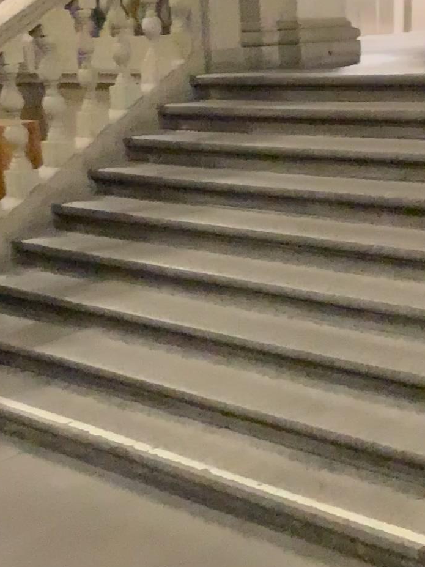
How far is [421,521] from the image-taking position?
302 cm

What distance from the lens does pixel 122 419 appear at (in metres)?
3.87

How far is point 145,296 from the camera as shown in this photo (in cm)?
443

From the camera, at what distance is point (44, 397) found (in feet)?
13.6

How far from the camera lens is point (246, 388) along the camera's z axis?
12.4 ft

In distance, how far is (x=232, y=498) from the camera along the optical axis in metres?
3.39

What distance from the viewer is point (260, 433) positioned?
3.71 m

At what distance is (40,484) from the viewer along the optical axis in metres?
3.68
